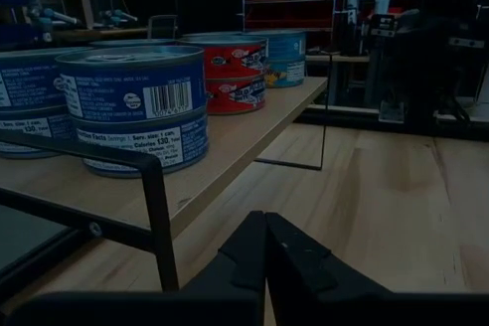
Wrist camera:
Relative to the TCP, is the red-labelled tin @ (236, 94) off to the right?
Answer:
no
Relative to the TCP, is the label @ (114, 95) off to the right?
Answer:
no
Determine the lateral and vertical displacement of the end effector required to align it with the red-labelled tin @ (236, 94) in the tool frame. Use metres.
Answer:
Go 0.014 metres to the left and 0.023 metres up.
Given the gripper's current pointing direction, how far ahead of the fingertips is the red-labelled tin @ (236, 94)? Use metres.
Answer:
Approx. 0.198 metres.
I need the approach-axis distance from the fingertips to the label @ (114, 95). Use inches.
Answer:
I'd say 2.8 inches.
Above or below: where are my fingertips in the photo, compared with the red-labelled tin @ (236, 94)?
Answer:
In the photo, the fingertips are below the red-labelled tin @ (236, 94).
